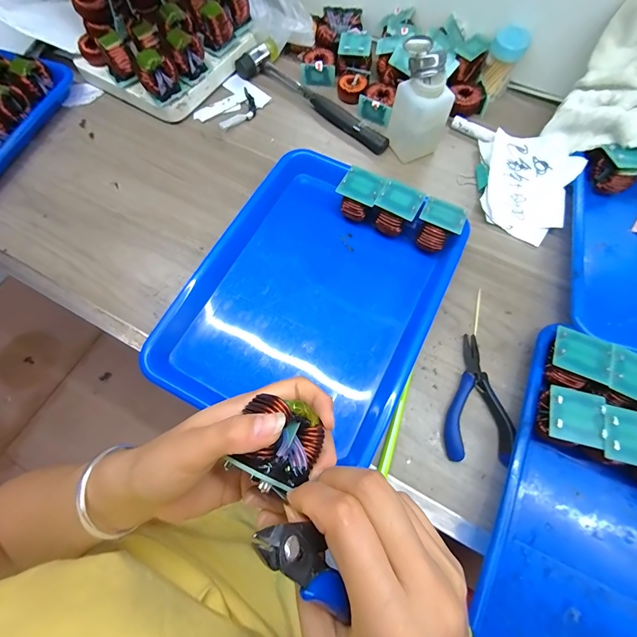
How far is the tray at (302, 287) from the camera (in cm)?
36.2
